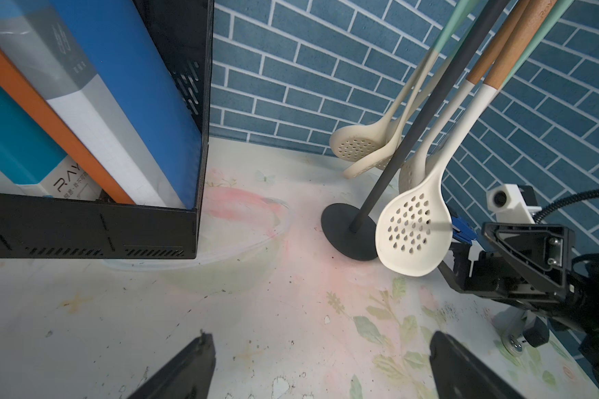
Which direction, left or right, aligns the end effector with the handle at (528, 23)?
right
how much up/down does the arm need to go, in the gripper frame, to face the handle at (528, 23) straight on
I need it in millimeters.
up by 138
280 millimeters forward along the gripper axis — would that still leave it short of the handle at (528, 23)?
No
